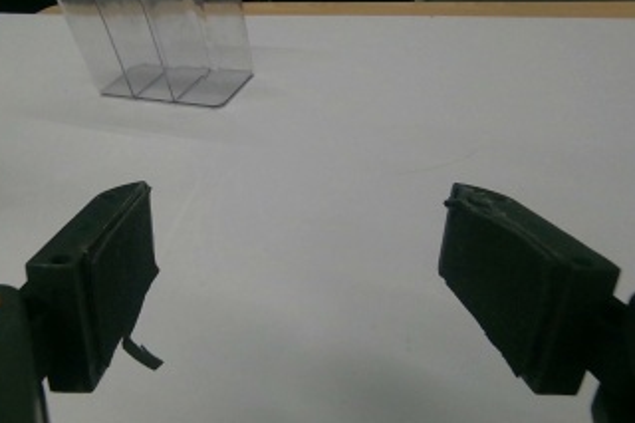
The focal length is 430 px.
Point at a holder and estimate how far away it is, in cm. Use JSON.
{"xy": [159, 32], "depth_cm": 29.3}
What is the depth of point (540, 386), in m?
0.074
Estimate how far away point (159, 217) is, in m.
0.240
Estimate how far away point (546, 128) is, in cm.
24.6
